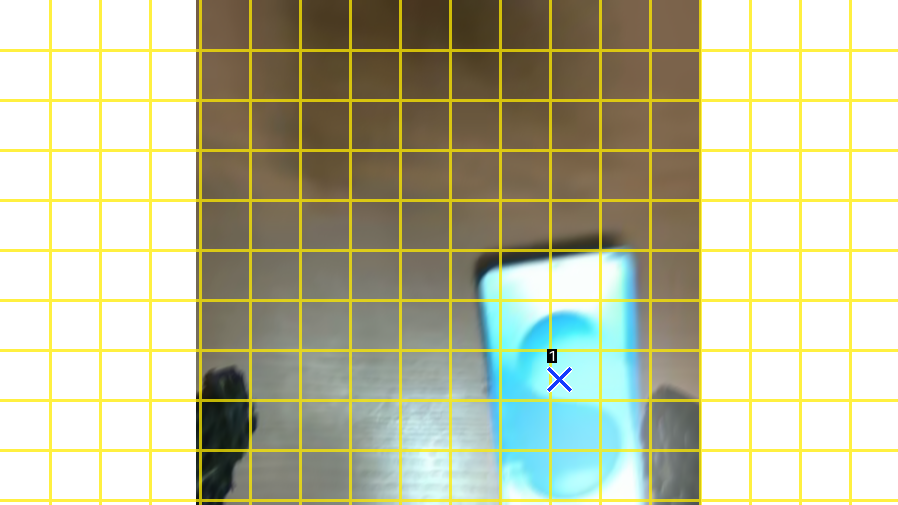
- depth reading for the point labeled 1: 22.7 cm.
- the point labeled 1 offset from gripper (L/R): Right 5.7 cm.
